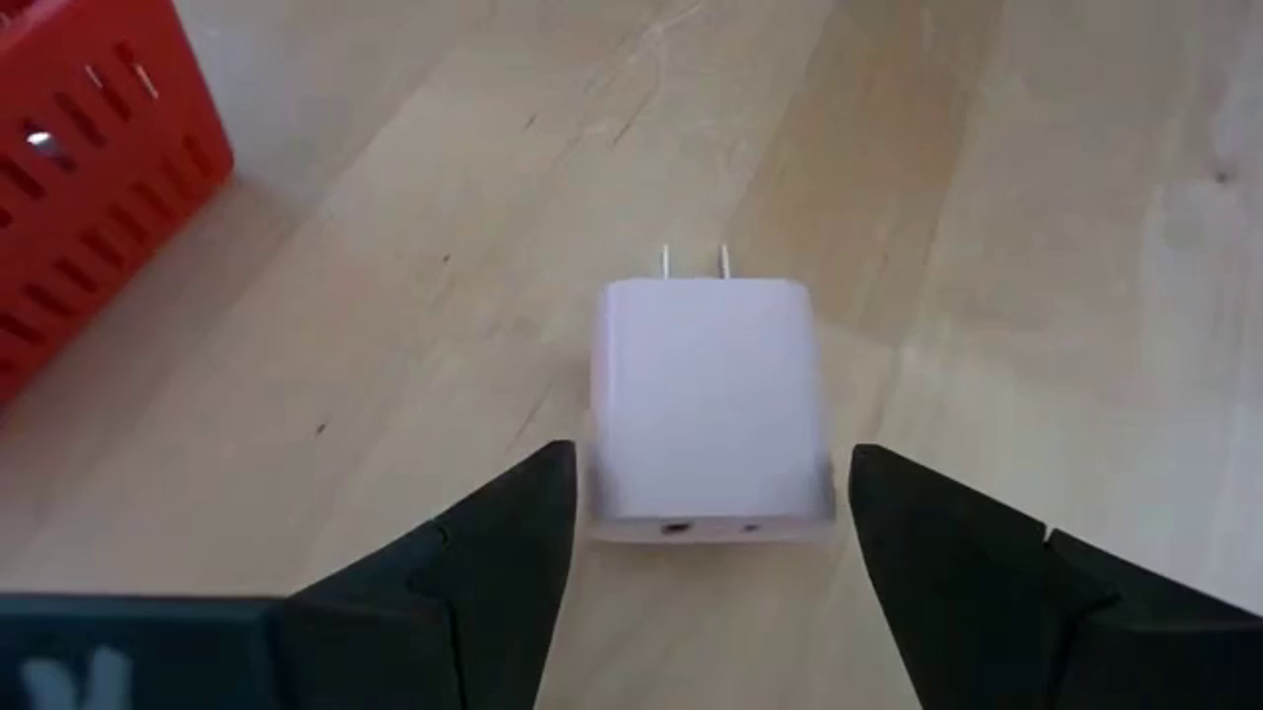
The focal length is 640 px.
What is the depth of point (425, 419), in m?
0.135
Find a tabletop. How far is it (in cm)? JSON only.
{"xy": [1027, 235], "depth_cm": 16.1}
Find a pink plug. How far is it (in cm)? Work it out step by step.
Location: (705, 411)
Edge pixels: (708, 276), (713, 540)
Apparent size = sqrt((713 - 708)^2 + (540 - 276)^2) = 264 px
True size ≈ 4.8 cm
Distance = focal length * true size / apparent size = 640 * 4.8 / 264 = 11.6 cm
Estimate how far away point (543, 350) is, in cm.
14.3
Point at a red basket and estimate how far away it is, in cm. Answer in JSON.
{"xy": [81, 178], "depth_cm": 12.1}
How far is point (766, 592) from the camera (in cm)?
12.2
